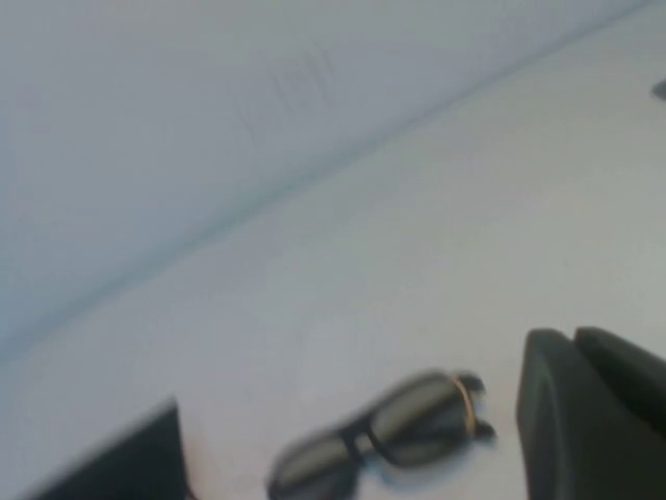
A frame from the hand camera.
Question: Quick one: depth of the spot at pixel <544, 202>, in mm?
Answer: 489 millimeters

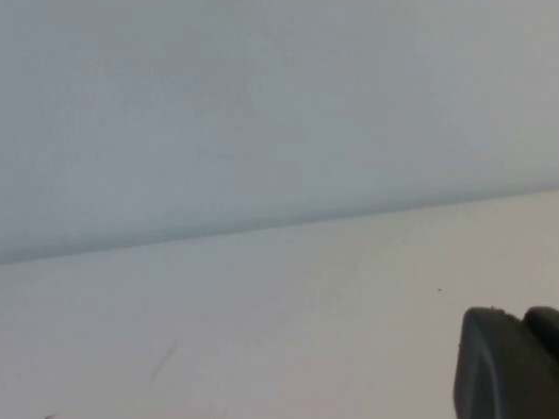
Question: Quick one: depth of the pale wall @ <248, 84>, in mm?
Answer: 687 millimeters

